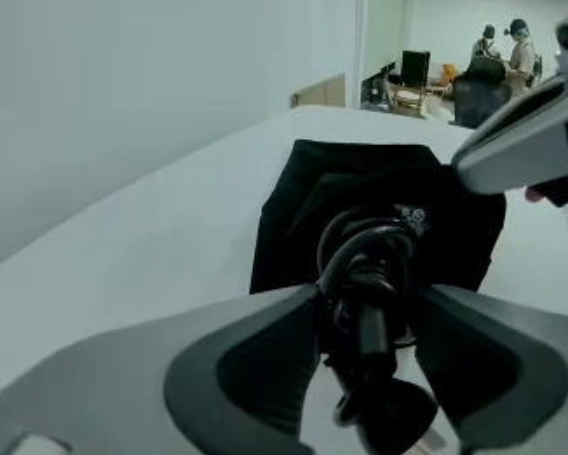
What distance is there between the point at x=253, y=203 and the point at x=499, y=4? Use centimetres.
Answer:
533.1
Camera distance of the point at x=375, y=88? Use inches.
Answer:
109.8
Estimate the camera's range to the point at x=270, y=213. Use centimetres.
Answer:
32.7
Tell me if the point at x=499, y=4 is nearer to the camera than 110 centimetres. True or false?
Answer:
false
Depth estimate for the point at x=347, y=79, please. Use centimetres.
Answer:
140.2
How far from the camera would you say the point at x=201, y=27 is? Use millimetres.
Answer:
495
